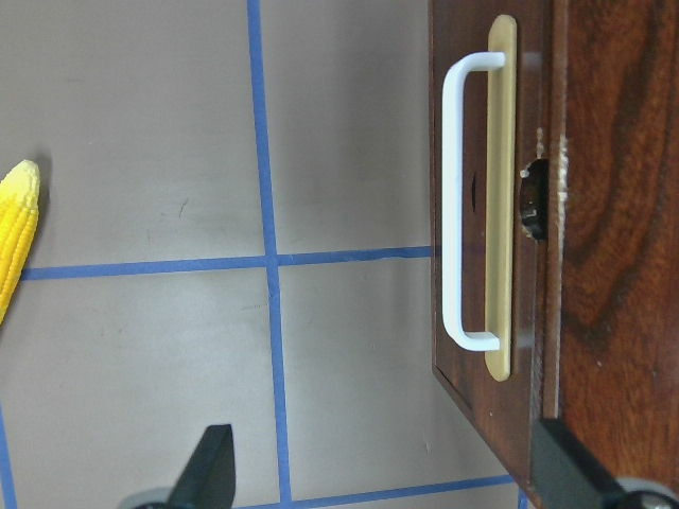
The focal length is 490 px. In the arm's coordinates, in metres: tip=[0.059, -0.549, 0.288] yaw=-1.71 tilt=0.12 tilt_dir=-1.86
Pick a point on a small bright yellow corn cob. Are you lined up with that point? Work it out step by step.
Small bright yellow corn cob: at (19, 186)
Going straight down, the gripper lands at: (321, 280)
Error right in the image ≈ -0.228 m
Error up in the image ≈ 0.088 m
Image right, in the arm's axes = (cos(yaw), sin(yaw)) = (cos(-1.71), sin(-1.71)) = (-0.139, -0.990)
Image up, in the arm's axes = (-sin(yaw), cos(yaw)) = (0.990, -0.139)
Move = error right · image right + error up · image up = -0.228 · (-0.139, -0.990) + 0.088 · (0.990, -0.139) = (0.119, 0.213) m
Goal = tip + move = (0.059, -0.549) + (0.119, 0.213) = (0.178, -0.336) m
Length of the move = √(0.119² + 0.213²) = 0.244 m
Lined up (within 0.02 m)? 0.244 ≥ 0.02, so no
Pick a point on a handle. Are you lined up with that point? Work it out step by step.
Handle: at (499, 60)
Going straight down, the gripper lands at: (321, 280)
Error right in the image ≈ 0.089 m
Error up in the image ≈ 0.147 m
Image right, in the arm's axes = (cos(yaw), sin(yaw)) = (cos(-1.71), sin(-1.71)) = (-0.139, -0.990)
Image up, in the arm's axes = (-sin(yaw), cos(yaw)) = (0.990, -0.139)
Move = error right · image right + error up · image up = 0.089 · (-0.139, -0.990) + 0.147 · (0.990, -0.139) = (0.133, -0.109) m
Goal = tip + move = (0.059, -0.549) + (0.133, -0.109) = (0.192, -0.658) m
Length of the move = √(0.133² + (-0.109)²) = 0.172 m
Lined up (within 0.02 m)? 0.172 ≥ 0.02, so no
